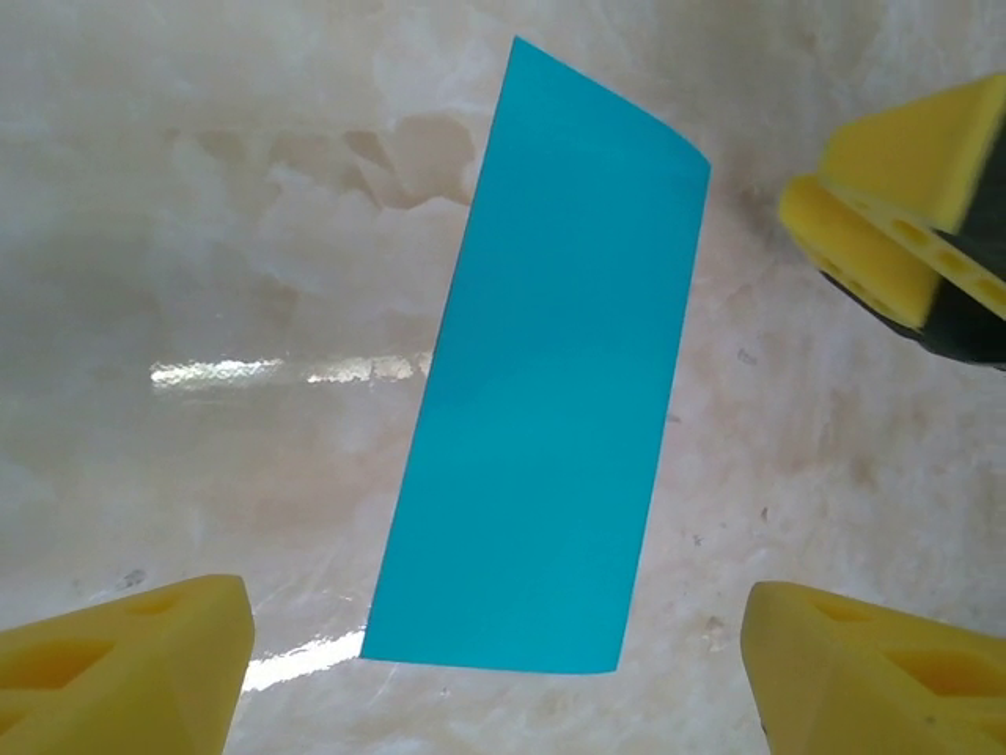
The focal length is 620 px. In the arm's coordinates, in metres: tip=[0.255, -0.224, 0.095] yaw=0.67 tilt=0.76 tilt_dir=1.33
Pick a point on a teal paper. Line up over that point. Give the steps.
Teal paper: pixel (514, 543)
Going straight down, the gripper lands at: (307, 510)
Error right in the image ~ 0.066 m
Error up in the image ~ -0.018 m
Image right, in the arm's axes = (cos(yaw), sin(yaw)) = (cos(0.67), sin(0.67)) = (0.784, 0.621)
Image up, in the arm's axes = (-sin(yaw), cos(yaw)) = (-0.621, 0.784)
Move = error right * image right + error up * image up = 0.066 * (0.784, 0.621) + (-0.018) * (-0.621, 0.784) = (0.063, 0.027) m
Target = tip + move = (0.255, -0.224) + (0.063, 0.027) = (0.318, -0.197) m
Distance to move = sqrt(0.063**2 + 0.027**2) = 0.069 m
Lined up already (within 0.02 m)? 0.069 >= 0.02, so no
